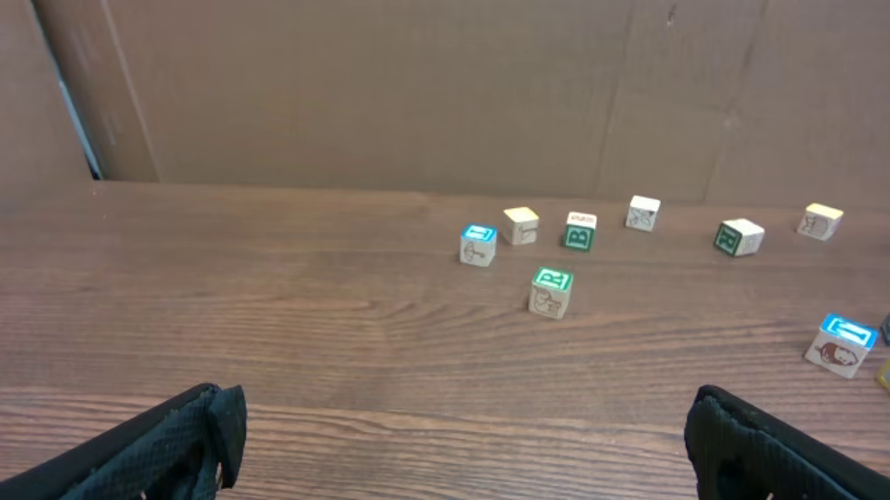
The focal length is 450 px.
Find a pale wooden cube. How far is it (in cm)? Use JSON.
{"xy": [821, 221], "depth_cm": 51.6}
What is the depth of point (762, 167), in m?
0.585
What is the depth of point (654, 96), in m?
0.550
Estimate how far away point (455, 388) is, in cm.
32.0
